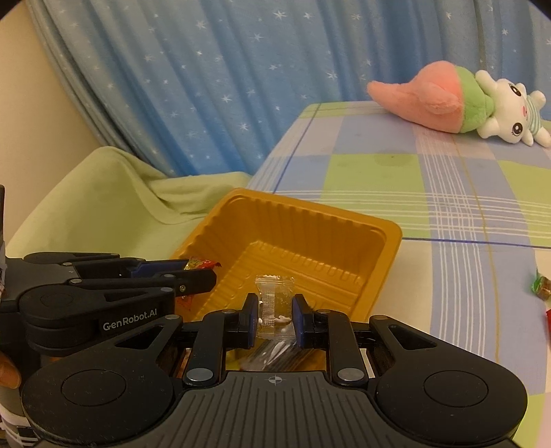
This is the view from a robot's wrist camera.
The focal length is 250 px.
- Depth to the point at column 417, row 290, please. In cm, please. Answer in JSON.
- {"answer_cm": 22.8}
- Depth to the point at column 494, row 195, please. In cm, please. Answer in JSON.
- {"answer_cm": 25.5}
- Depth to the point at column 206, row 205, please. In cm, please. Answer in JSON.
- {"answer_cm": 94.2}
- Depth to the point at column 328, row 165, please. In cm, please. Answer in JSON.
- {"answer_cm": 40.3}
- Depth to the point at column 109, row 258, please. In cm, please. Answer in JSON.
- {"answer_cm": 17.4}
